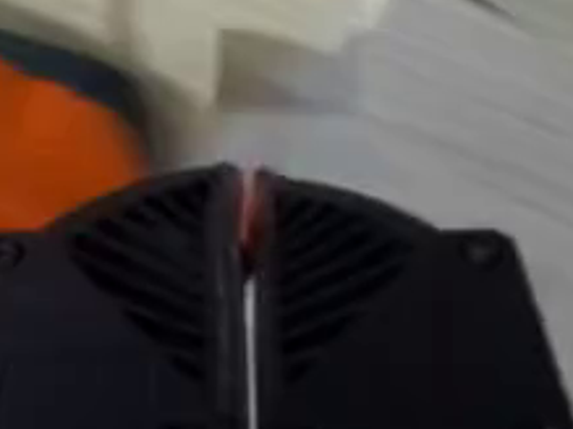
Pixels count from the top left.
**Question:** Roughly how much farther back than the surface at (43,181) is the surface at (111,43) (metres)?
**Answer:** 0.036

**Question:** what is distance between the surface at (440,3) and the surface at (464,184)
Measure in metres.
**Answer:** 0.051

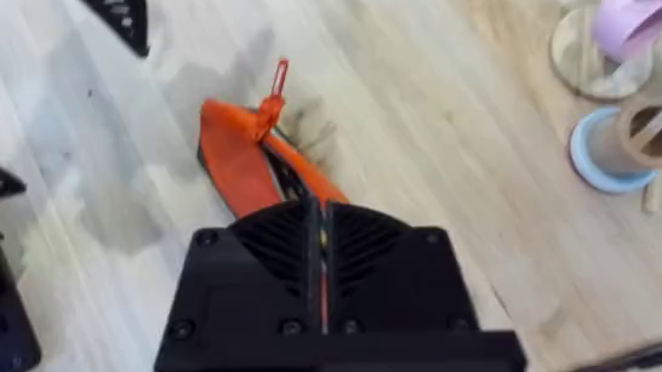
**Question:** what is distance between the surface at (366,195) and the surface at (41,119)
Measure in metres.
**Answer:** 0.333

